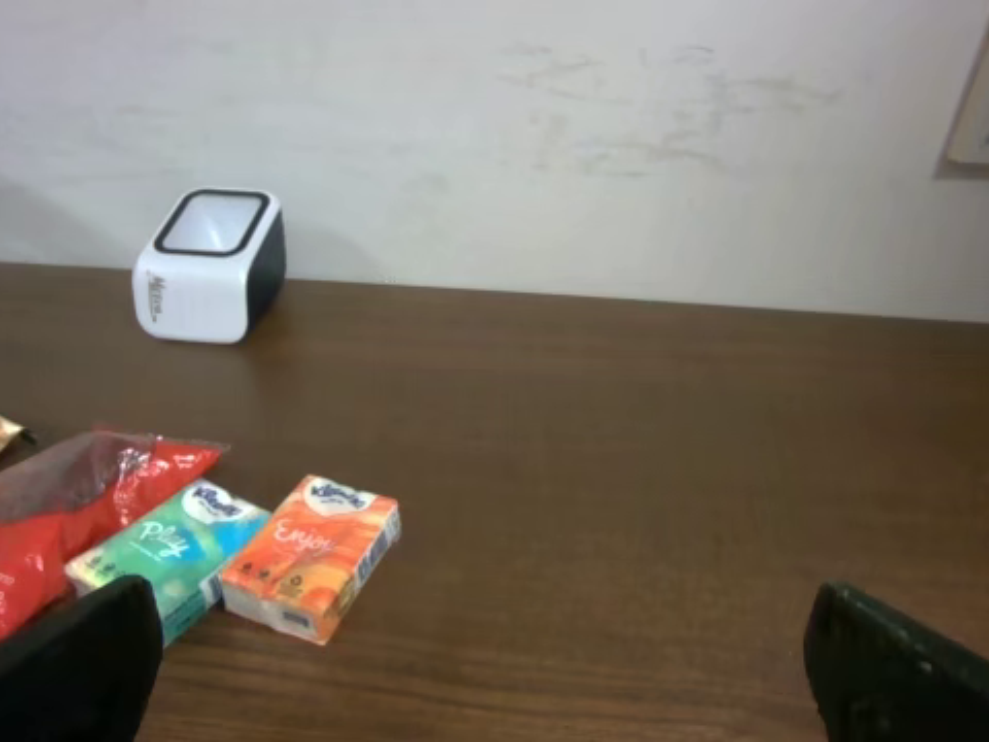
I'm wondering whether the orange pack @ (295, 576) is less wide than 7 centimeters.
A: No
B: Yes
B
Estimate depth: the teal pack @ (178, 547).
A: 29.1 centimeters
B: 41.5 centimeters
C: 20.4 centimeters
A
